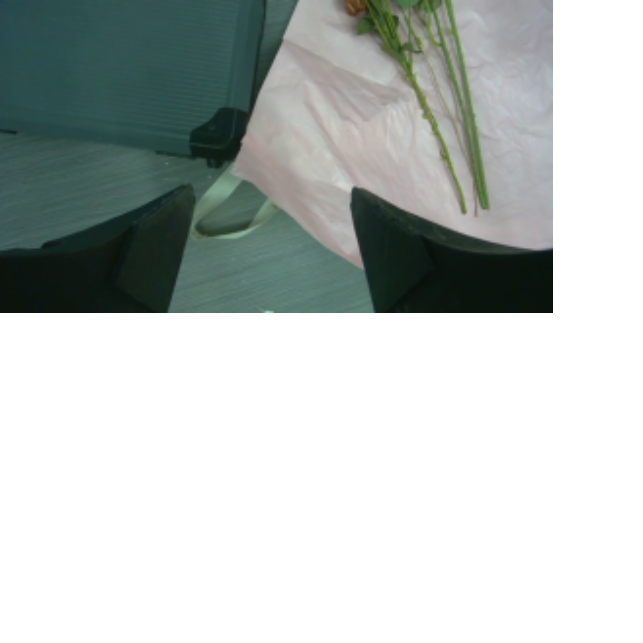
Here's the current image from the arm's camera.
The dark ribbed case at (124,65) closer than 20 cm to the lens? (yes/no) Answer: no
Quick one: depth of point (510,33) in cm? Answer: 39.7 cm
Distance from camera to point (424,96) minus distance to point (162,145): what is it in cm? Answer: 10.7 cm
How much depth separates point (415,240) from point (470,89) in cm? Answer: 30.6 cm
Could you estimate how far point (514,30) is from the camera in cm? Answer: 39.8 cm
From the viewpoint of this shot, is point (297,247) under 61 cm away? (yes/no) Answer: yes
